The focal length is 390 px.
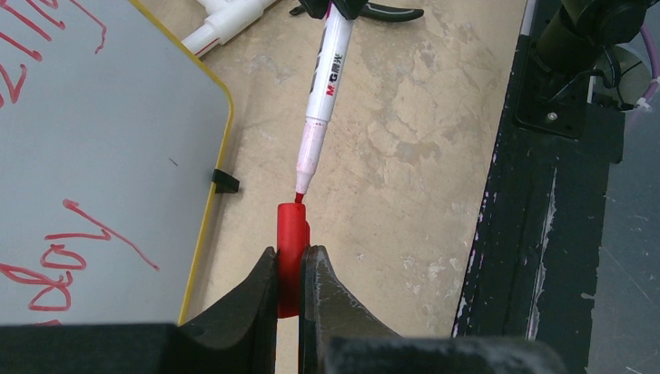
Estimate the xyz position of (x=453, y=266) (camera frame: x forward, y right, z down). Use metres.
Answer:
(0.370, 0.116, 0.075)

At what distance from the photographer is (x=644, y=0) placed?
33.6 centimetres

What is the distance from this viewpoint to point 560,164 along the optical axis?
1.319ft

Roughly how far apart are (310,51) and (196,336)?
1.447 ft

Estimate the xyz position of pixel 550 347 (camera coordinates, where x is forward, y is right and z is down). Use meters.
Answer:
(0.335, 0.188, 0.137)

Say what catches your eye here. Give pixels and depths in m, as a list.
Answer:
- dark base rail (546, 194): 0.391 m
- red marker cap (291, 240): 0.143 m

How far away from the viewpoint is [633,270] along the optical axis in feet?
1.188

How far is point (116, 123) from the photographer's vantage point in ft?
0.917

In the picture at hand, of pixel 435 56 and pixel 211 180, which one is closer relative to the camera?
pixel 211 180

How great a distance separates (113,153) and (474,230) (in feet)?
1.058

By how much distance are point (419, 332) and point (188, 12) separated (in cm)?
45.7

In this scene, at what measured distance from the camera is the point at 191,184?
0.347m

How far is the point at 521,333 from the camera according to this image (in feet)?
1.121

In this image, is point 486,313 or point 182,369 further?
point 486,313

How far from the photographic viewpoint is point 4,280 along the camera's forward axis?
0.211 meters

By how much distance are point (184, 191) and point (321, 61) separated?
0.239m

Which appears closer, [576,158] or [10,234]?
[10,234]

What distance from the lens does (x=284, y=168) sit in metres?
0.406
